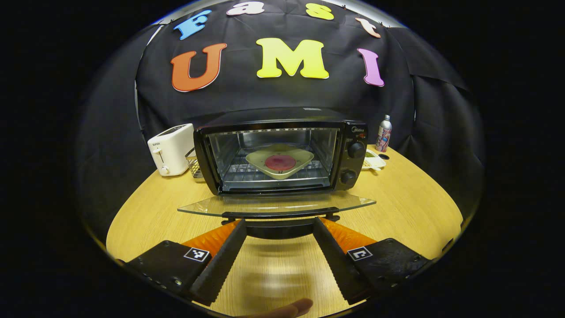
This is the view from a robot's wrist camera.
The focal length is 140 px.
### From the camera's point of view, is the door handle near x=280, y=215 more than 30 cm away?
no

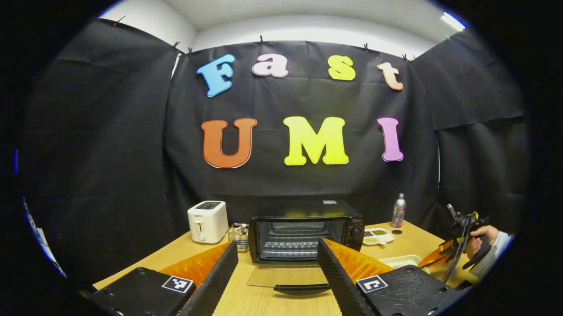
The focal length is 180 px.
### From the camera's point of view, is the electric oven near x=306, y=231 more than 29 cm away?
yes

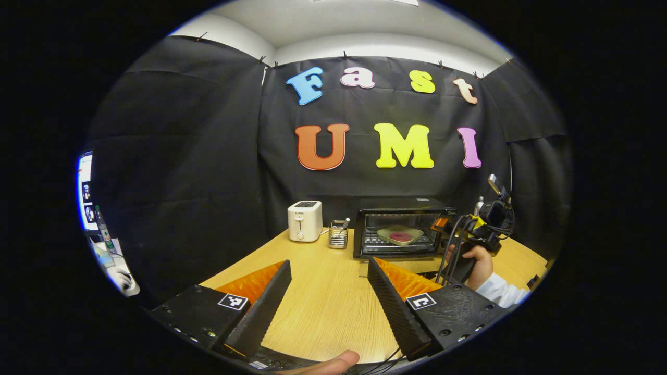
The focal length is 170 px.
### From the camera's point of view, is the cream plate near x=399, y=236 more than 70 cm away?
no

